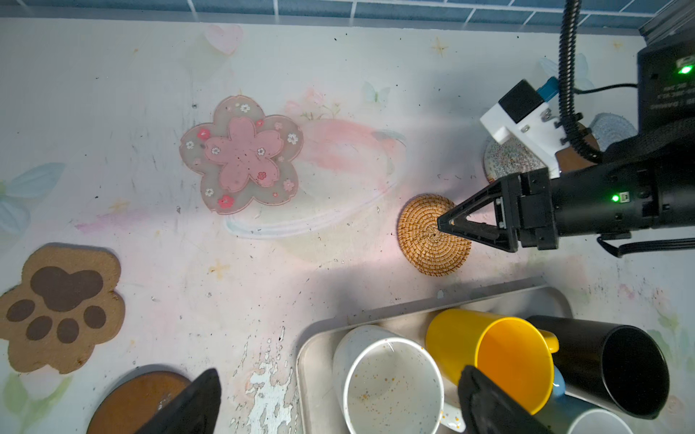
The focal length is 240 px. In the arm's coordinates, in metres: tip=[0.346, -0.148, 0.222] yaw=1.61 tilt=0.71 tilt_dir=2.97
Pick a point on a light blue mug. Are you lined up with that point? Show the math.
Light blue mug: pixel (586, 413)
Going straight down, the gripper lands at: (310, 313)
Offset right in the image ≈ 0.238 m
Offset up in the image ≈ -0.074 m
Image right, in the arm's axes = (cos(yaw), sin(yaw)) = (cos(1.61), sin(1.61)) = (-0.039, 0.999)
Image up, in the arm's axes = (-sin(yaw), cos(yaw)) = (-0.999, -0.039)
Move = offset right × image right + offset up × image up = 0.238 × (-0.039, 0.999) + (-0.074) × (-0.999, -0.039) = (0.065, 0.241) m
New position = tip + move = (0.346, -0.148) + (0.065, 0.241) = (0.411, 0.093) m
Length of the move = √(0.065² + 0.241²) = 0.250 m
Lined up (within 0.02 m)? 0.250 ≥ 0.02, so no
